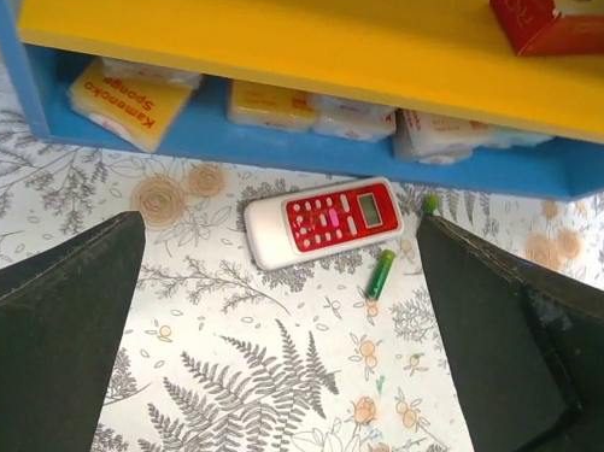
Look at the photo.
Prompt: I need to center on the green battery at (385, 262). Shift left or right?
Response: Right.

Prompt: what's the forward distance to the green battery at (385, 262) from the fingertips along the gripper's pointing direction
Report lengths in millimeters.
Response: Approx. 108 mm.

